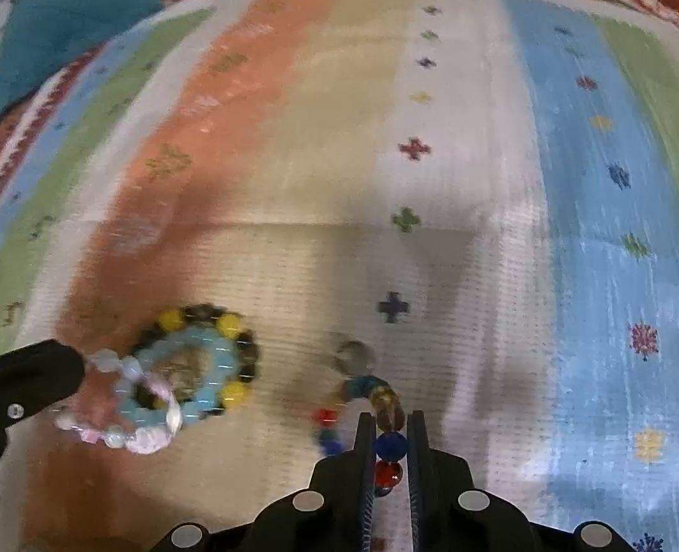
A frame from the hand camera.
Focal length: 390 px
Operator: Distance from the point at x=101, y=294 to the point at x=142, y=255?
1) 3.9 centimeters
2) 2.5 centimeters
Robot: 1) 3.9 centimeters
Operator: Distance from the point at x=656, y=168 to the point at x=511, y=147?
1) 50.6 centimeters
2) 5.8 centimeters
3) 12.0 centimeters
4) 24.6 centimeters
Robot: 3) 12.0 centimeters
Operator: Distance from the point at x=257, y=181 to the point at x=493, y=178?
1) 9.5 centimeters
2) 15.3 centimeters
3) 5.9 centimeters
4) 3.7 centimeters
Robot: 2) 15.3 centimeters
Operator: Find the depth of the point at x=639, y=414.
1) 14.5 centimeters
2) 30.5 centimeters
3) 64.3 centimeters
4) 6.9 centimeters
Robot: 1) 14.5 centimeters
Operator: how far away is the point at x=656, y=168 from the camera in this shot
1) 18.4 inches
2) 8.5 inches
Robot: 2) 8.5 inches
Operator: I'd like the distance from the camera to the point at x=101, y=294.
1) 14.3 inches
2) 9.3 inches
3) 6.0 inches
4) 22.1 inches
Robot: 2) 9.3 inches
